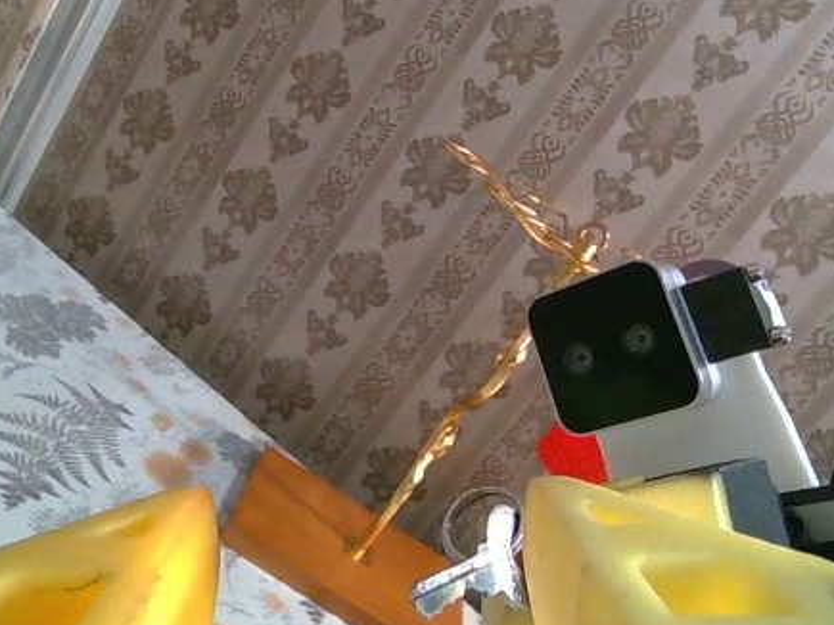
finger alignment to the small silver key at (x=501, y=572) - right by 2.2 cm; down by 3.3 cm
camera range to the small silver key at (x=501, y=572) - 12.6 cm
